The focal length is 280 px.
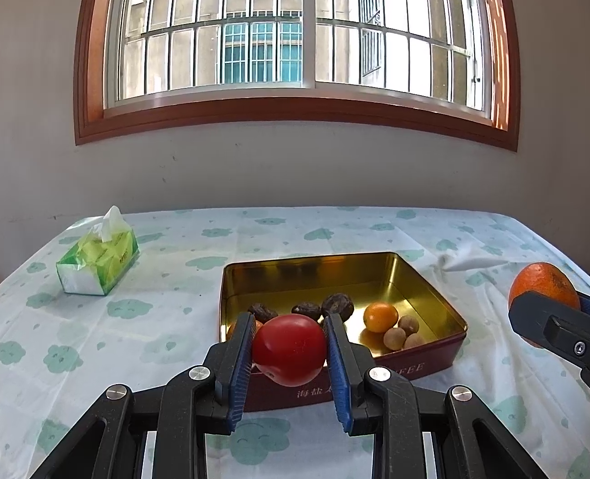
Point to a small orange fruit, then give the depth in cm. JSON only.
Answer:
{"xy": [380, 315], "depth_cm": 28.5}

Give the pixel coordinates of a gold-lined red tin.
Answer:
[432, 285]

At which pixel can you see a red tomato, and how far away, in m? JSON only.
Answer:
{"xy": [289, 349], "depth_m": 0.098}

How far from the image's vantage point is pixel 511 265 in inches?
17.01

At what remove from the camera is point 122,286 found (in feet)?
1.18

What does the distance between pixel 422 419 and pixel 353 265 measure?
0.31 meters

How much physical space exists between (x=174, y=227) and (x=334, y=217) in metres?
0.36

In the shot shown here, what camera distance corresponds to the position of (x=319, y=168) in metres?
0.77

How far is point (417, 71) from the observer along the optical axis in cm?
85.5

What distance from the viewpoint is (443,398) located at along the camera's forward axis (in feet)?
0.22

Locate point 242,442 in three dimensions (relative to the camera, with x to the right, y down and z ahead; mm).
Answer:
(-41, 159, 174)

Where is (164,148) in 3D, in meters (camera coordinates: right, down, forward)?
(-0.378, -0.267, 0.718)

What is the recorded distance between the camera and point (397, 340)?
26.3cm

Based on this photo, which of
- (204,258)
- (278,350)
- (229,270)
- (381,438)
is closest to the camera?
(381,438)

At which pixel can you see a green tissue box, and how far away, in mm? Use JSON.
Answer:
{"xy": [99, 260], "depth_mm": 333}

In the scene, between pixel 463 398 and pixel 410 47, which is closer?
pixel 463 398

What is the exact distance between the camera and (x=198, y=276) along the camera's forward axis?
0.40 m

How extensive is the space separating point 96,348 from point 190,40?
101.2 centimetres

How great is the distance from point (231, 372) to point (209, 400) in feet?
0.04

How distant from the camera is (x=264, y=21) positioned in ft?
2.51

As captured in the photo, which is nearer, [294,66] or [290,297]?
[290,297]
